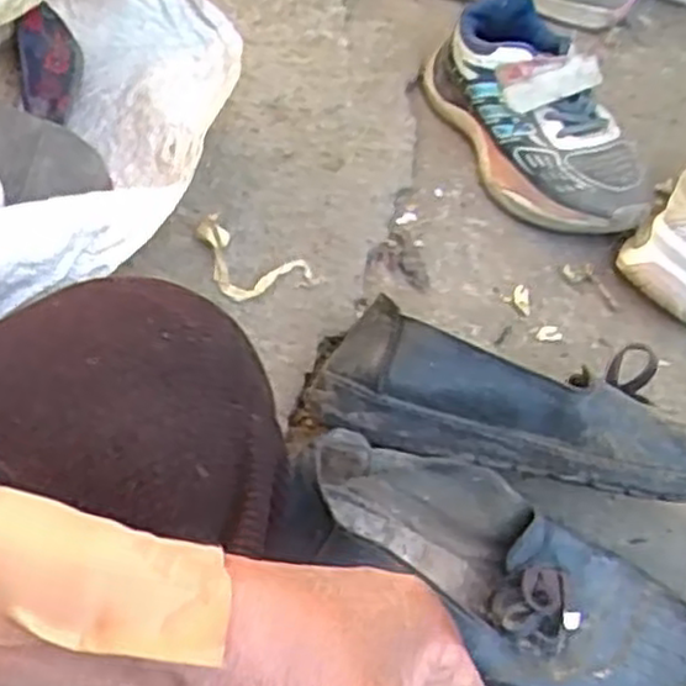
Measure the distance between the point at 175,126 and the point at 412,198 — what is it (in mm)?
190

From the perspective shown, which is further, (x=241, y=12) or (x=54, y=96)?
(x=241, y=12)

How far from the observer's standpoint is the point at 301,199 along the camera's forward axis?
1.980 ft

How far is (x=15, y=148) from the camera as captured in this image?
486mm

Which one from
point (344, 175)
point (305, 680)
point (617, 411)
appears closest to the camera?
point (305, 680)

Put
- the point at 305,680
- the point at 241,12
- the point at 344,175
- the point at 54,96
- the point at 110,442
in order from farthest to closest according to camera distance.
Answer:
1. the point at 241,12
2. the point at 344,175
3. the point at 54,96
4. the point at 110,442
5. the point at 305,680

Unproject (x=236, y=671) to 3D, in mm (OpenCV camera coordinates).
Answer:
(-25, 77, 210)

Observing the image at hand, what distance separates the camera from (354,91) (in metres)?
0.68

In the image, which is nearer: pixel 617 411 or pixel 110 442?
pixel 110 442

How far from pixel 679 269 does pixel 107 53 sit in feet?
1.29

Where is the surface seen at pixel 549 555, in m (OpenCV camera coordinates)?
(0.100, 0.103, 0.436)

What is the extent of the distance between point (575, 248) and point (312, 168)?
18.7 centimetres

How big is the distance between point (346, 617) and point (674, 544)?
1.046 feet

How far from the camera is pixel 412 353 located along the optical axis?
1.457 feet

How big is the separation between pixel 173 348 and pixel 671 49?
2.060 feet

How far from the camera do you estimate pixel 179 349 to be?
31.5 cm

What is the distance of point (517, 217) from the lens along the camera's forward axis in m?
0.62

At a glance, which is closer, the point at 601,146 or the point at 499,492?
the point at 499,492

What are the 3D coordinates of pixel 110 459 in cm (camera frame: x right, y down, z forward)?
(-7.3, 3.6, 28.1)

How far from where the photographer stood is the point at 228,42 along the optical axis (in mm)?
592

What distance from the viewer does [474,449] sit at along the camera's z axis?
44.9 cm

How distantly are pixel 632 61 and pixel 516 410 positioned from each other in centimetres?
46.0

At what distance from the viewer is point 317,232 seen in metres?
0.59
